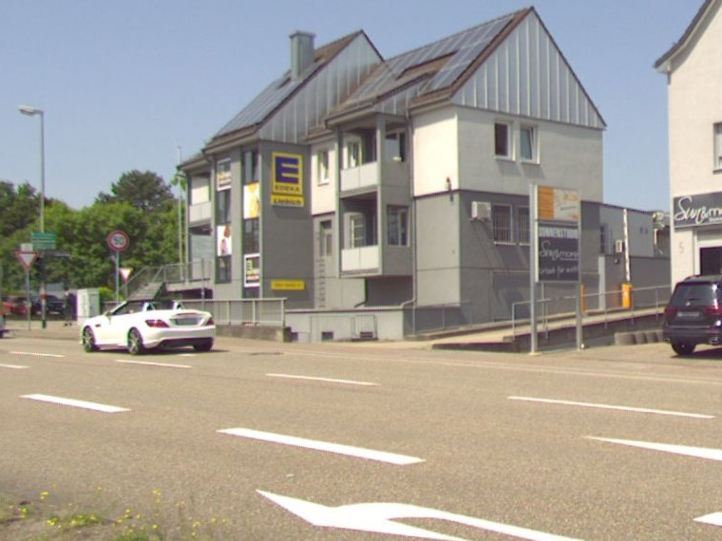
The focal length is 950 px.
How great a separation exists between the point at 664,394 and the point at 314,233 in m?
31.9

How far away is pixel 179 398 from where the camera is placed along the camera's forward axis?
1359 centimetres

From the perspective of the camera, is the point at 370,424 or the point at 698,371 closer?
the point at 370,424

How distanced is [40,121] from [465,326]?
2530 cm

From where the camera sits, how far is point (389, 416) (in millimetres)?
10738

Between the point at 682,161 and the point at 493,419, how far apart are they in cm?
1764

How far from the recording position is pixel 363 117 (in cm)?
3656

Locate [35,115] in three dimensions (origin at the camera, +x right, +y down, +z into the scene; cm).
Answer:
(-1498, -709, 4888)

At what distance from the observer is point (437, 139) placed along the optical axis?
35.3 metres

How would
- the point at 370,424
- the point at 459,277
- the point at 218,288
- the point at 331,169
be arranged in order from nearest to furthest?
the point at 370,424 < the point at 459,277 < the point at 331,169 < the point at 218,288

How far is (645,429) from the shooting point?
347 inches

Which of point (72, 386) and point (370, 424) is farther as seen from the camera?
point (72, 386)

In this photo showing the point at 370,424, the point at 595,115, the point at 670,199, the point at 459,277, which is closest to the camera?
the point at 370,424

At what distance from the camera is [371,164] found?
39378 millimetres

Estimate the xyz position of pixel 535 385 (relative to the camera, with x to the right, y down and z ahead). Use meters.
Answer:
(2.50, 1.63, 13.46)

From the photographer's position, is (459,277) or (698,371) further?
(459,277)

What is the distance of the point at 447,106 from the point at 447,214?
3.74 meters

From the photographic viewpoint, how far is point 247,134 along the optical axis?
140ft

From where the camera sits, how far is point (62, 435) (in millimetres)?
10319

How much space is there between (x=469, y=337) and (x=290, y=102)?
15.5 m

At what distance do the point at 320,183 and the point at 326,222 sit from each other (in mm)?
1788

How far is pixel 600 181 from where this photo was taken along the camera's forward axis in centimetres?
3811

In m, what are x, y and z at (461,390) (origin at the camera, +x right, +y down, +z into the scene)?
(1.38, 1.62, 13.11)
